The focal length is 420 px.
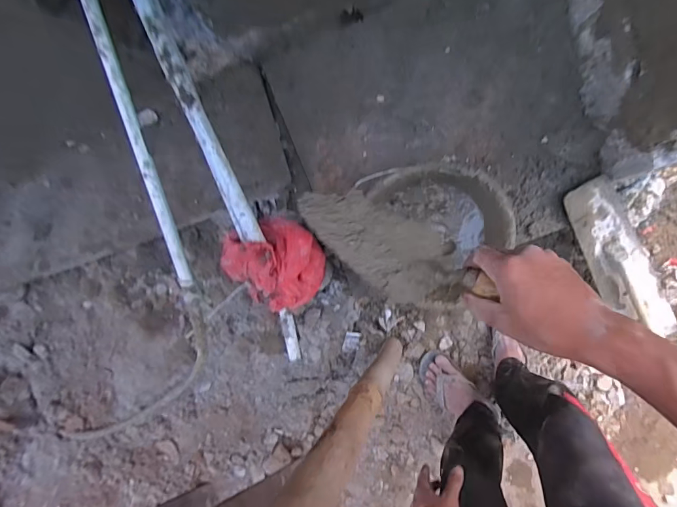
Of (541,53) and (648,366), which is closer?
(648,366)

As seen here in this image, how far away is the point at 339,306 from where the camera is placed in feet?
3.706

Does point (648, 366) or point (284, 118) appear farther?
point (284, 118)

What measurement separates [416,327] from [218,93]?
77.5cm

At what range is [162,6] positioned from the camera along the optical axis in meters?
0.800

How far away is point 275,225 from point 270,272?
12.5cm

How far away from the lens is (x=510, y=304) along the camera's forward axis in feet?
1.145

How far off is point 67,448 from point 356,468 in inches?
36.49

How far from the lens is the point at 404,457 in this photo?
113.2cm

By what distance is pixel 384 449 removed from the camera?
1.147m

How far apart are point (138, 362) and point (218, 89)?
2.425ft

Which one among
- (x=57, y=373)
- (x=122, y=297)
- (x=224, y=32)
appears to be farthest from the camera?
(x=57, y=373)

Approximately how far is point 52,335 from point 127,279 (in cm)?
32.1

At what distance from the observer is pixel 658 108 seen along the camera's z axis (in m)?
0.668

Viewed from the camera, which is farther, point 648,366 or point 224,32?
point 224,32

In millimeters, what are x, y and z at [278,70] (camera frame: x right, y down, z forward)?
(-130, -411, 964)

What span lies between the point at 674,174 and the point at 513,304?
99.0 centimetres

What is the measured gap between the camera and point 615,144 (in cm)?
81.4

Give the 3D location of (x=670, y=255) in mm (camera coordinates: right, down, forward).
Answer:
(916, 5, 1061)

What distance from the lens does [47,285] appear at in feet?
3.984

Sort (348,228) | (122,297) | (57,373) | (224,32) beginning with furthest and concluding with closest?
1. (57,373)
2. (122,297)
3. (224,32)
4. (348,228)

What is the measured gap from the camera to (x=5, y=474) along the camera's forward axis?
1.431 meters

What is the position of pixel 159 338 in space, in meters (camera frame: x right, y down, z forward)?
(-0.457, 0.223, 1.123)
